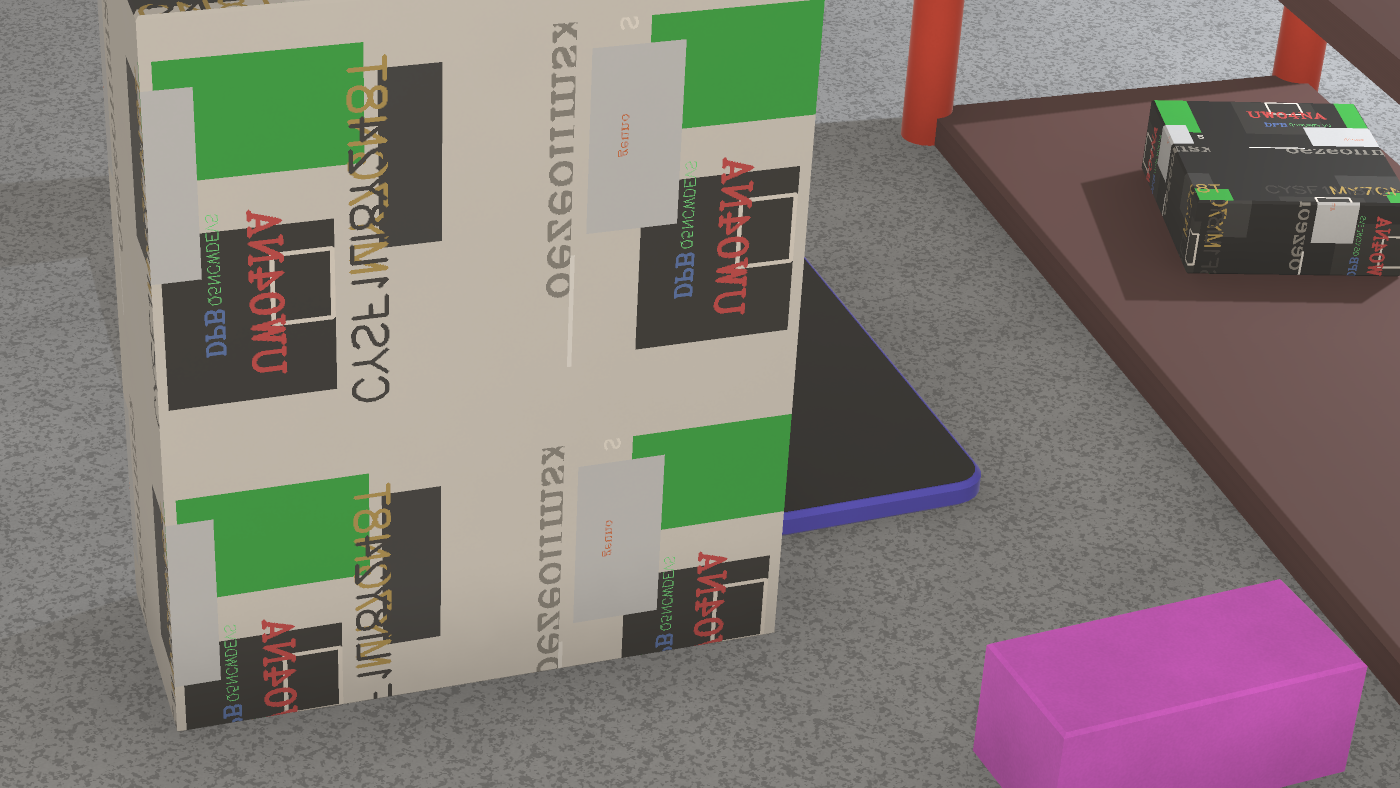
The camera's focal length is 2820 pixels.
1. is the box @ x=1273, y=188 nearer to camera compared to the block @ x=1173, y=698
nope
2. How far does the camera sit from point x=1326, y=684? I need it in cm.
about 73.0 cm
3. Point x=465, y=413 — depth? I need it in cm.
about 71.9 cm
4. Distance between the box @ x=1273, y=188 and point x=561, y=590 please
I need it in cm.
about 32.9 cm
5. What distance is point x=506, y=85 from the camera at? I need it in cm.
about 67.4 cm
